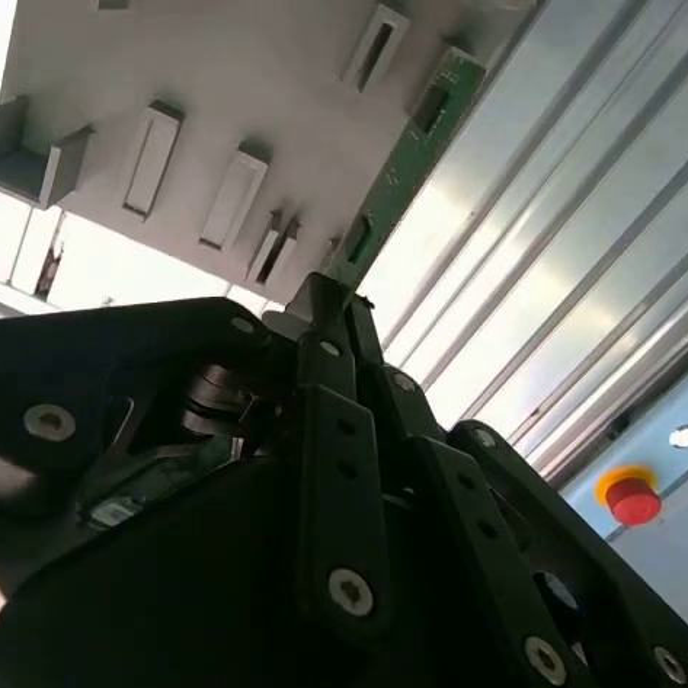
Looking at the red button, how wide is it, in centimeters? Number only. 2.7
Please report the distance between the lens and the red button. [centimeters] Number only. 34.9
